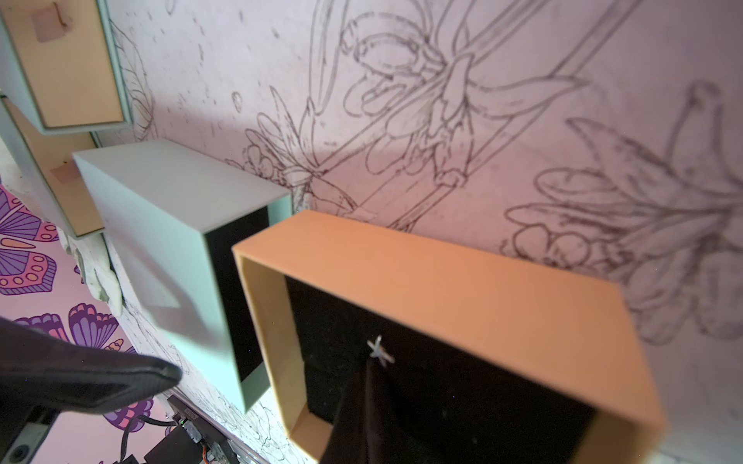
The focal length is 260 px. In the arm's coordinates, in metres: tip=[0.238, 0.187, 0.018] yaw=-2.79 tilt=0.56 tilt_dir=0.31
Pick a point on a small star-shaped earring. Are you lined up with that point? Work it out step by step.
Small star-shaped earring: at (377, 350)
Going straight down, the gripper lands at: (384, 348)
Gap right in the image ≈ 0.007 m (measured parallel to the ground, though from here the point appears left of the landing spot)
Gap up in the image ≈ 0.021 m
Image right, in the arm's axes = (cos(yaw), sin(yaw)) = (cos(-2.79), sin(-2.79)) = (-0.939, -0.344)
Image up, in the arm's axes = (-sin(yaw), cos(yaw)) = (0.344, -0.939)
Move = gap right · image right + gap up · image up = 0.007 · (-0.939, -0.344) + 0.021 · (0.344, -0.939) = (0.001, -0.022) m
Goal = tip + move = (0.238, 0.187) + (0.001, -0.022) = (0.239, 0.165) m
Length of the move = √(0.001² + (-0.022)²) = 0.022 m
Lined up (within 0.02 m)? 0.022 ≥ 0.02, so no
